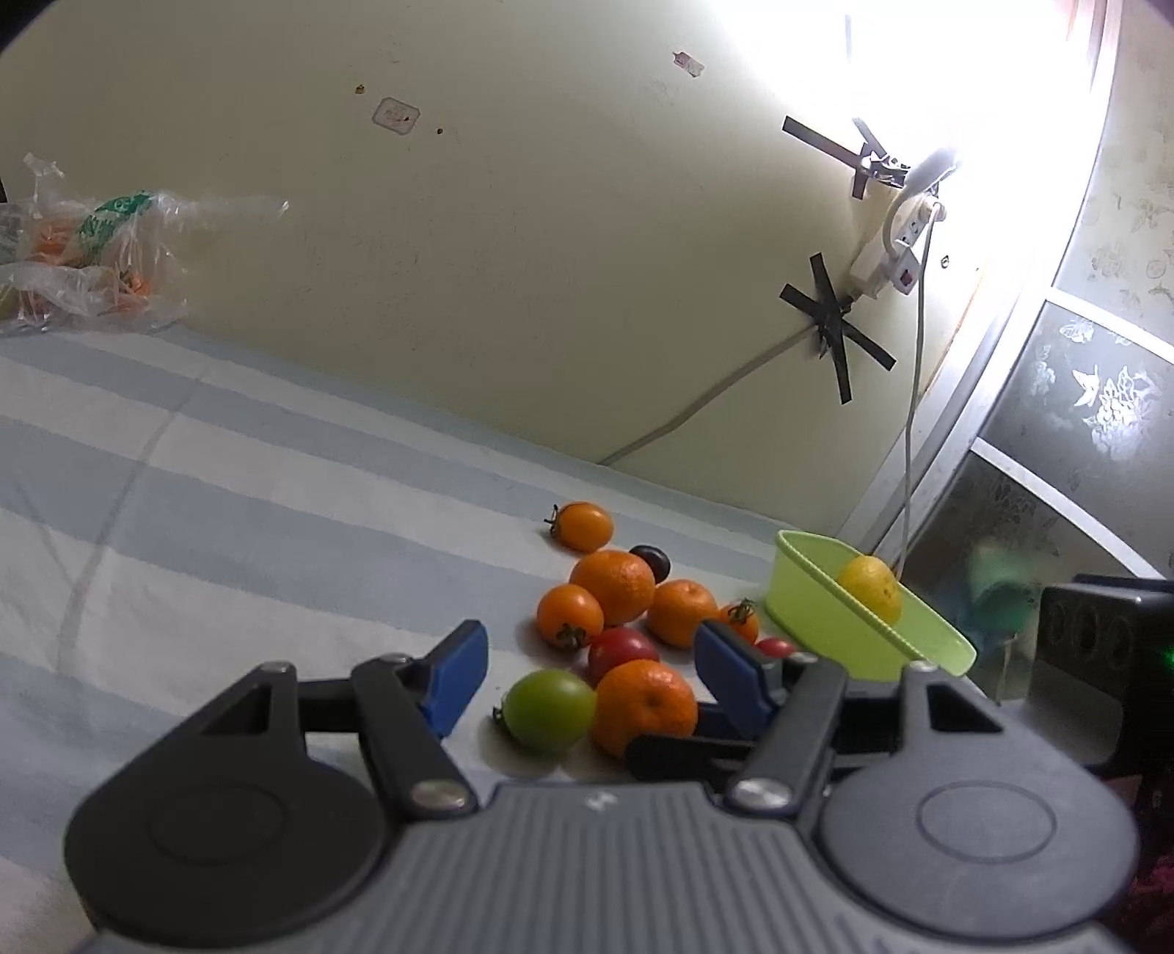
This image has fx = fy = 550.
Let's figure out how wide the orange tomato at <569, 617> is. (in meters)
Somewhere near 0.028 meters.
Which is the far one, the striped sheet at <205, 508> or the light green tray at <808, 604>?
That's the light green tray.
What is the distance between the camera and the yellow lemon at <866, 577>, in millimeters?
395 millimeters or so.
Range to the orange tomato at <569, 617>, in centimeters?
The depth is 22.4 centimeters.
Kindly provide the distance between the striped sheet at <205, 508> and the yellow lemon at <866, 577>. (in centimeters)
About 43.4 centimeters apart.
